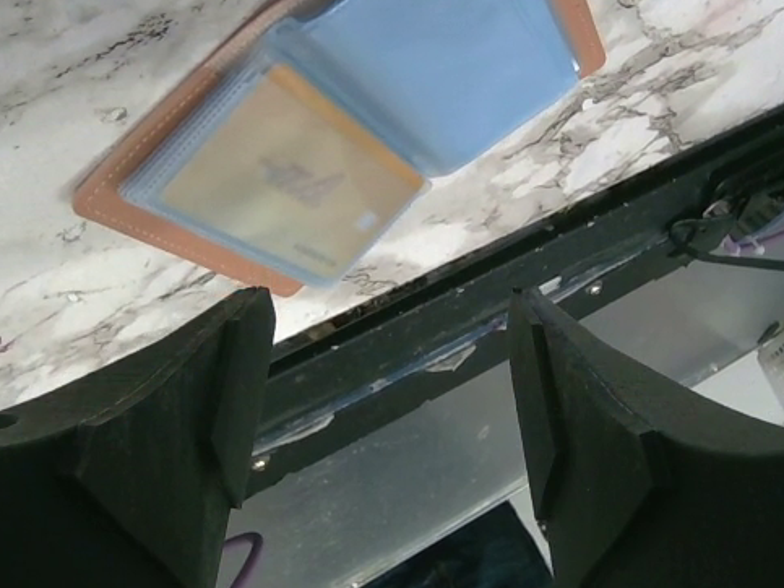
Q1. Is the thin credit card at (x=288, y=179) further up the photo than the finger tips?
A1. Yes.

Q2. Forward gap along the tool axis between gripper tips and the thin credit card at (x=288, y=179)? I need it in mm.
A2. 62 mm.

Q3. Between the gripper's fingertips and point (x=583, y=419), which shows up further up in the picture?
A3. The gripper's fingertips.

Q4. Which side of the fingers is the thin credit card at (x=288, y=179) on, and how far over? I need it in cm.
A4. Left by 3.5 cm.

